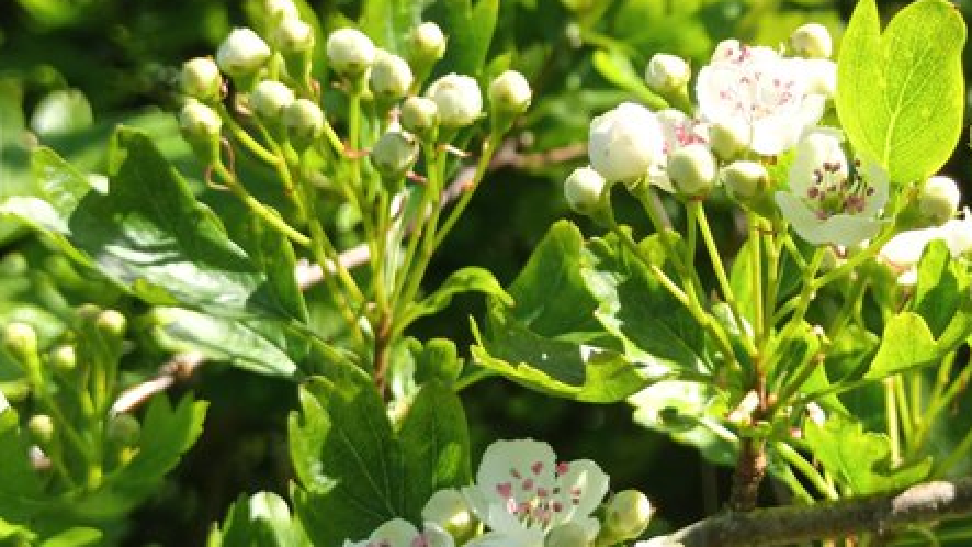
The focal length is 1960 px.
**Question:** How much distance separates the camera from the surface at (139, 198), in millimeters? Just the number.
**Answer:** 292

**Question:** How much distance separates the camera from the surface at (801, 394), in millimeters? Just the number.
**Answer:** 271

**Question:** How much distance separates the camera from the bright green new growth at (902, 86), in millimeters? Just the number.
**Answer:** 259

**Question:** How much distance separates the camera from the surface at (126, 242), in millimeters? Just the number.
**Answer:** 289

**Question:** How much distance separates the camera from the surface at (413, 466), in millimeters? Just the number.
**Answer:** 270

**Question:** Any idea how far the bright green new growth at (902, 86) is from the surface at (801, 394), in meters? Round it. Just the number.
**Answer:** 0.05

